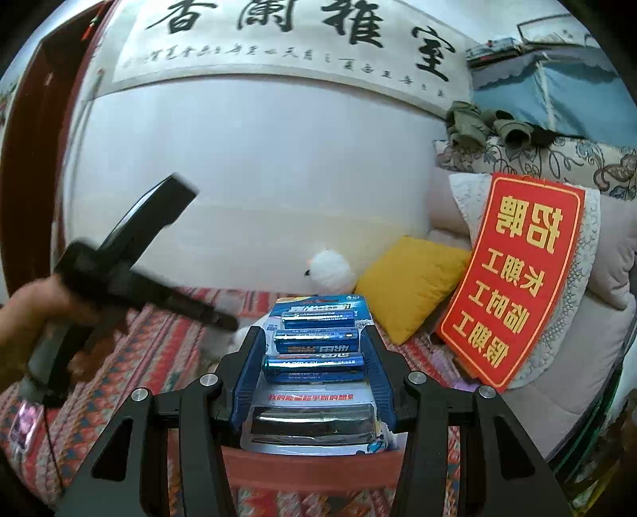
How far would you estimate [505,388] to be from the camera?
408 mm

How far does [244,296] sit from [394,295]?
49.9 cm

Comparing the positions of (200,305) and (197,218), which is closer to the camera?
(200,305)

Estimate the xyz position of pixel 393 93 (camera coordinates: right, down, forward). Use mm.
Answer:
(345, -751, 800)

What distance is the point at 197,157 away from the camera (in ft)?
2.550

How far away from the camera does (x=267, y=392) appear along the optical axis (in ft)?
0.304

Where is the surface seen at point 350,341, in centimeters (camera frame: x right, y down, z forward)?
(1.7, 2.9, 10.4)

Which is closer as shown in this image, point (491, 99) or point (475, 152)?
point (475, 152)

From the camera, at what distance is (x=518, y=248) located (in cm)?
45.1

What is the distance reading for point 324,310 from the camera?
0.125 metres

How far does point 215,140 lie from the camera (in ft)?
2.532

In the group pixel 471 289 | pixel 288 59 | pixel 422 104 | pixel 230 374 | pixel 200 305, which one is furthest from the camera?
pixel 422 104

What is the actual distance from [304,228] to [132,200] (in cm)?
70.3

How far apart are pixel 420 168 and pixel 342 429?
1079 millimetres

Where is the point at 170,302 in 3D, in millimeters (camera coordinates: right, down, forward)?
(-102, 21, 161)

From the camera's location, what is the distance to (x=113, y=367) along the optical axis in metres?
0.387

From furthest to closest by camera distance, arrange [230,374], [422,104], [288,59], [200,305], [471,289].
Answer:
[422,104] → [288,59] → [471,289] → [200,305] → [230,374]

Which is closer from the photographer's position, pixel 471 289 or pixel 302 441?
pixel 302 441

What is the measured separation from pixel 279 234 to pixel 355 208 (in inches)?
12.01

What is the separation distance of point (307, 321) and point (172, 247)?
90.8 centimetres

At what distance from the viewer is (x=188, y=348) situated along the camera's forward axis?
0.519 meters

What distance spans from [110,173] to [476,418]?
117.9 cm

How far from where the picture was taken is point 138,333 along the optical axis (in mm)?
521
